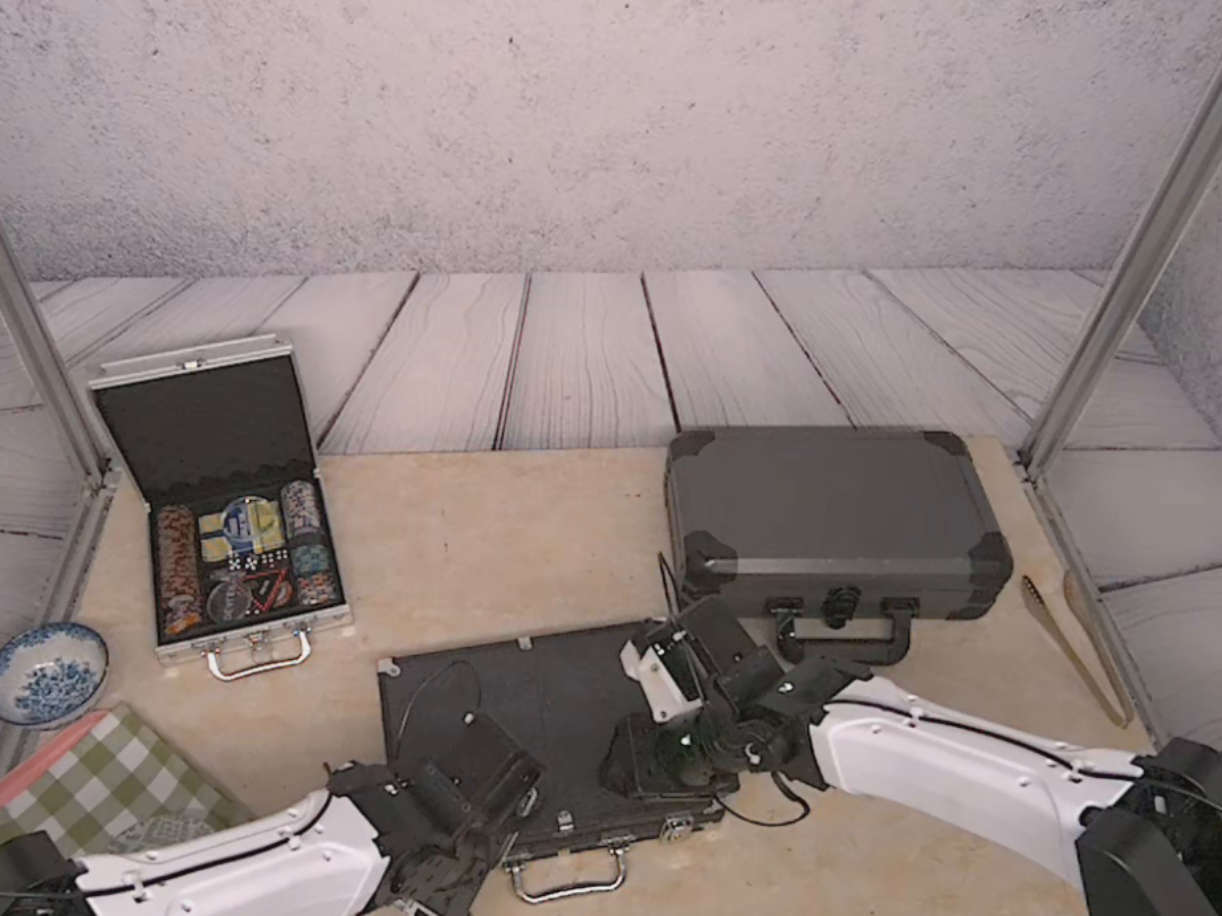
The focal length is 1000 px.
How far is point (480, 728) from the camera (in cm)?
68.5
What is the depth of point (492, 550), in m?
1.144
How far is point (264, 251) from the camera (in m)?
1.056
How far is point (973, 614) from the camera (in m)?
1.052
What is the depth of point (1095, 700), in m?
1.003
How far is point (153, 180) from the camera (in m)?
0.996
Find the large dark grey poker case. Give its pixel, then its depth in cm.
(844, 537), 102.6 cm
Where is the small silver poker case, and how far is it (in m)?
(245, 574), 1.101 m
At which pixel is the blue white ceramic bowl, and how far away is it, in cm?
(47, 674), 101.8 cm
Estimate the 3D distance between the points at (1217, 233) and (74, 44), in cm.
107.5
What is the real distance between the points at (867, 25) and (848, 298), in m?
0.299
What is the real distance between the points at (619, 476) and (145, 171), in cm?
61.7
